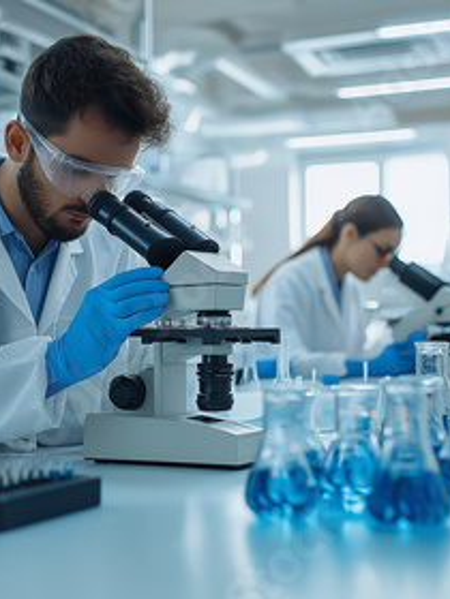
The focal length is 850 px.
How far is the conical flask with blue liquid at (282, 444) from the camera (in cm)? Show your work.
Opposite edges: (283, 386), (283, 519)
Actual size ≈ 14.0 cm
Size in pixels = 519 − 386 = 133 px
Depth = focal length × actual size ÷ size in pixels = 850 × 14.0 ÷ 133 = 89.5 cm
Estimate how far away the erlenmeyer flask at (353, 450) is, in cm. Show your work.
Opposite edges: (365, 384), (346, 514)
Actual size ≈ 14.4 cm
Size in pixels = √((365 − 346)² + (514 − 384)²) = 131 px
Depth = focal length × actual size ÷ size in pixels = 850 × 14.4 ÷ 131 = 93.4 cm
